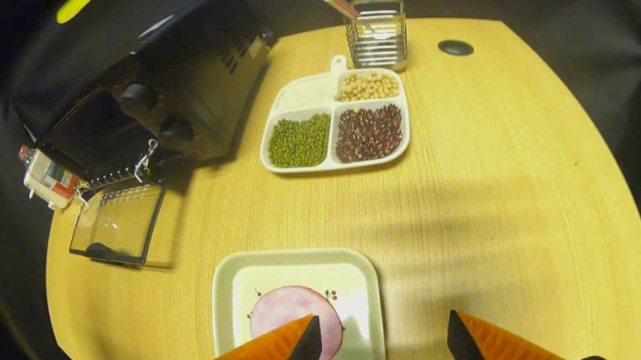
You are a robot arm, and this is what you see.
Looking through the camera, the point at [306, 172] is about 27.0 cm away.
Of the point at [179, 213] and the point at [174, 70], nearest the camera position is the point at [174, 70].
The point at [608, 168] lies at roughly 16.5 cm from the camera.
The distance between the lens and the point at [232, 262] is 23.0 cm.
